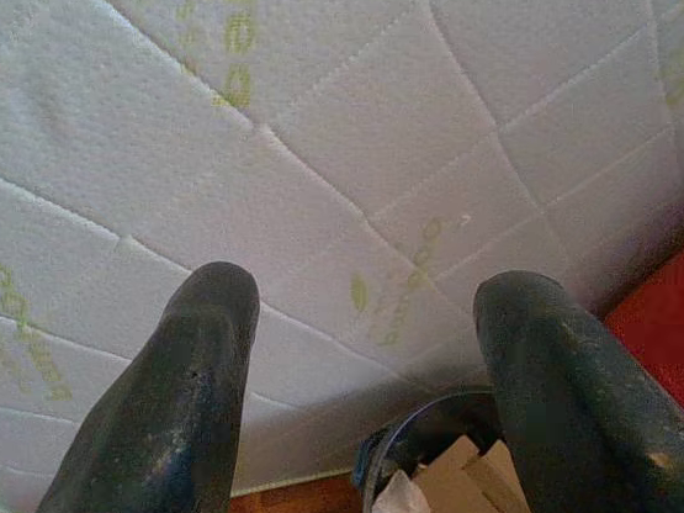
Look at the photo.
[request] Find the distance between the spot at pixel (323, 169) and the camera. Measure in inches.
[reply] 11.8
[request] I need to know: is the spot at pixel (133, 94) nearer the camera than the spot at pixel (266, 210) is? Reply YES or NO.
[reply] YES.
[request] I'm checking: the spot at pixel (313, 439) further than 10 in from the camera? Reply YES or NO.
[reply] YES.
